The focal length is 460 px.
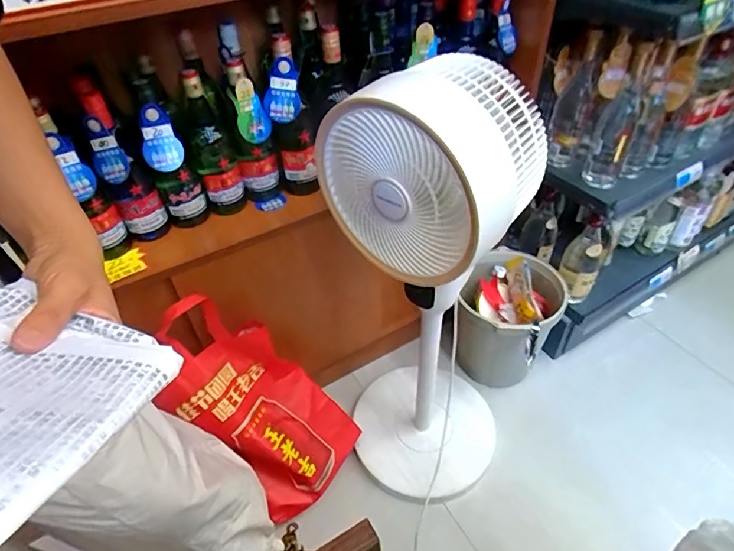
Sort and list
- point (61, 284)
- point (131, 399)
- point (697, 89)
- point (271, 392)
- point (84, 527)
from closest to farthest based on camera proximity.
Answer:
point (131, 399)
point (61, 284)
point (84, 527)
point (271, 392)
point (697, 89)

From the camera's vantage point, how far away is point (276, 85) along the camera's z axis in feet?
2.43

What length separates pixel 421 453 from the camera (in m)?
1.02

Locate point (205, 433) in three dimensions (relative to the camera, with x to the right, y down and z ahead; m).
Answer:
(-0.275, 0.269, 0.786)

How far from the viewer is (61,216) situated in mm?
361

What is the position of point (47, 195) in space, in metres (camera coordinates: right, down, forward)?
(-0.250, -0.062, 0.361)

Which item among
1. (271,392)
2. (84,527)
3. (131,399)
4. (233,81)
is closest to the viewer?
(131,399)

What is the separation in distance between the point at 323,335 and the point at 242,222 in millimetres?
461

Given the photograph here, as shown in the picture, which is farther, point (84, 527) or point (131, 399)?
point (84, 527)

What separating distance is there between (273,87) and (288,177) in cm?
16.3

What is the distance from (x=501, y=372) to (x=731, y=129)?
856 mm

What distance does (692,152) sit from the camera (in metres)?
1.16

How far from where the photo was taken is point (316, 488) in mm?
927

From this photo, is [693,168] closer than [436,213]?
No

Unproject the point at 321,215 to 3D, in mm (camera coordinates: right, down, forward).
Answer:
(-79, -105, 803)

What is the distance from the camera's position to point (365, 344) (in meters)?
1.26

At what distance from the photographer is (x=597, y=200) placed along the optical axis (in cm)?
99.2

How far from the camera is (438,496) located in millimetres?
968

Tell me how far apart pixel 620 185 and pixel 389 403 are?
744mm

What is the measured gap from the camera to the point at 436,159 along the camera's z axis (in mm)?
475

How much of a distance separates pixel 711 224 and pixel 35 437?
5.499 ft

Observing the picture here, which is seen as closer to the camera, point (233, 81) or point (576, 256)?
point (233, 81)

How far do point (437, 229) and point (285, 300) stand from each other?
54.4 cm
